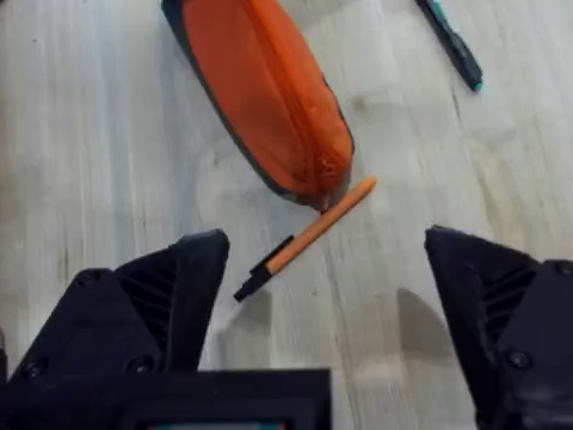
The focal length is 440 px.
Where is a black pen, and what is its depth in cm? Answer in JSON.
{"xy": [450, 43], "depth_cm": 38.7}
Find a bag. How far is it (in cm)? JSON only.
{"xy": [259, 97], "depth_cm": 29.3}
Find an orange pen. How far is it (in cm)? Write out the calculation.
Location: (309, 234)
Opposite edges: (234, 297), (374, 177)
Span in pixels = sqrt((374 - 234)^2 + (297 - 177)^2) = 184 px
Physical span ≈ 14.6 cm
Distance = focal length * physical span / span in pixels = 440 * 14.6 / 184 = 34.9 cm
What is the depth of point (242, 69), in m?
0.299
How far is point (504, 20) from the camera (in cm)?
40.2
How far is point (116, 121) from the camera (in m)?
0.367
